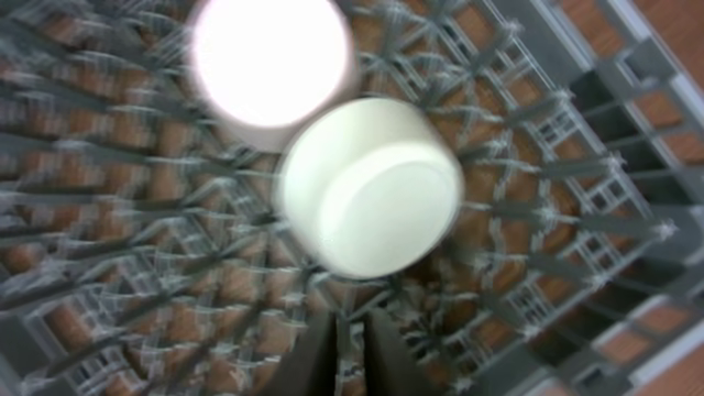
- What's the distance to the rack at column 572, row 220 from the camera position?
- About 297 millimetres from the camera.
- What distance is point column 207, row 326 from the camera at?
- I'd say 299 millimetres.
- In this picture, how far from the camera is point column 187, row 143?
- Its depth is about 298 millimetres.
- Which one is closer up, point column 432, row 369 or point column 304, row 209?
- Pretty sure it's point column 304, row 209.
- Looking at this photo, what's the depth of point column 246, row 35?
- The depth is 220 millimetres.
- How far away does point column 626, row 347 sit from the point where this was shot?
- The depth is 237 millimetres.
